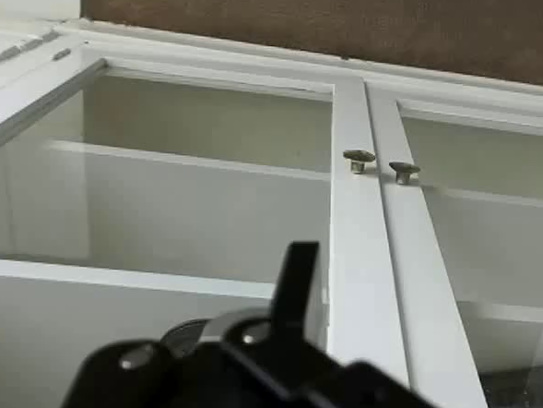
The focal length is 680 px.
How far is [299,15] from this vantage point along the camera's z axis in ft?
2.956

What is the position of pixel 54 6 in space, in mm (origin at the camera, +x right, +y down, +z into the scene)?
(-285, -265, 955)

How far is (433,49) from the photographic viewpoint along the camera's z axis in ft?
2.925

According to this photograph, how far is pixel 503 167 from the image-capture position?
0.842m

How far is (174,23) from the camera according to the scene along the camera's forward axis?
3.055ft

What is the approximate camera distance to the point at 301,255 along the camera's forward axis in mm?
150

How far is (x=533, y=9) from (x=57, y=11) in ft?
2.095

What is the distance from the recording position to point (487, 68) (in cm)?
89.1

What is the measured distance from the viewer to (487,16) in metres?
0.863

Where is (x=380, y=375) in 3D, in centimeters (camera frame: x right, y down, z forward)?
(1.5, 2.4, 9.4)

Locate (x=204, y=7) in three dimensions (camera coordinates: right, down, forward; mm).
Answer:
(-87, -262, 917)

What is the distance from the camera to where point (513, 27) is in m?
0.863

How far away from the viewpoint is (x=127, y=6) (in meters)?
0.932

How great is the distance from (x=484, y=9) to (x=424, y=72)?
11.5 centimetres
